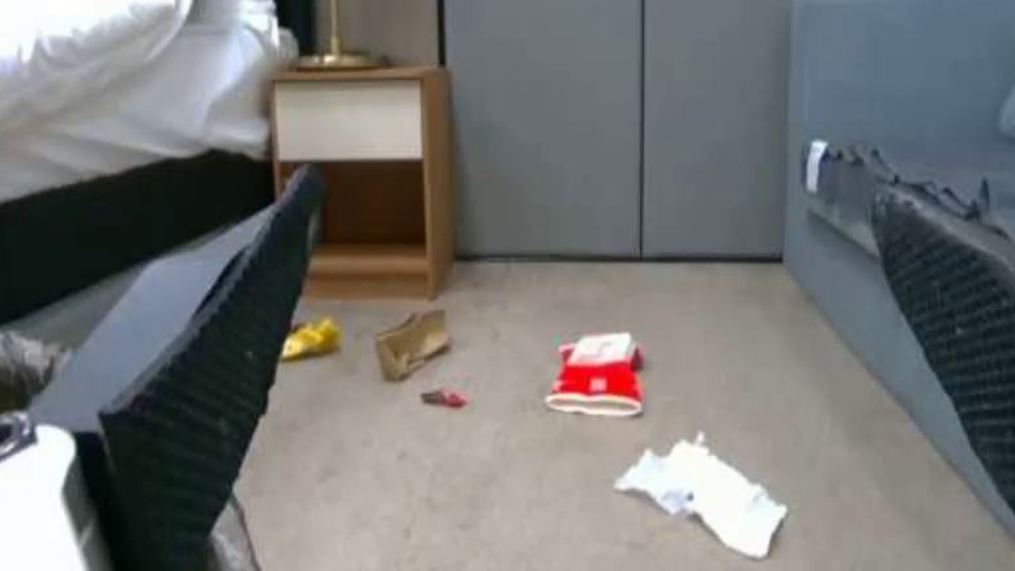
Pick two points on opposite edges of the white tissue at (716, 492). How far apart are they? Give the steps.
Physical size ~ 20.3 cm
Edge pixels: (643, 454), (779, 524)
Apparent size = sqrt((779 - 643)**2 + (524 - 454)**2) = 153 px
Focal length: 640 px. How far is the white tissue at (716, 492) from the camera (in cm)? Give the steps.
Depth = focal length * physical size / apparent size = 640 * 20.3 / 153 = 84.9 cm
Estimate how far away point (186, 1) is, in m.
1.220
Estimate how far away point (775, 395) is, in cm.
109.5
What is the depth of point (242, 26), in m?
1.455
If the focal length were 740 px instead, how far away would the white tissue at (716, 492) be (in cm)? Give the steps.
Depth = focal length * physical size / apparent size = 740 * 20.3 / 153 = 98.2 cm
